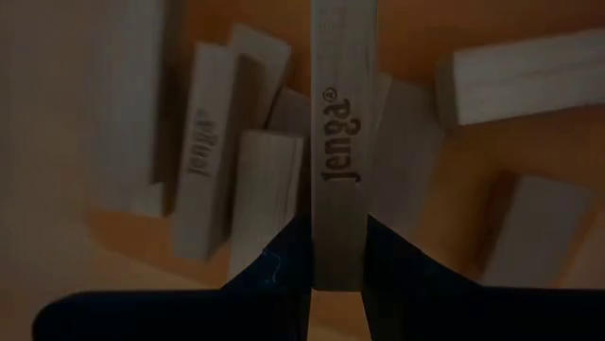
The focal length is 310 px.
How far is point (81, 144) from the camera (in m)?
0.154
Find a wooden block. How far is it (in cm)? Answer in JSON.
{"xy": [507, 80], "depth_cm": 9.4}
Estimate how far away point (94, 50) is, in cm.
14.3
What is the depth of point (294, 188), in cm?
10.7
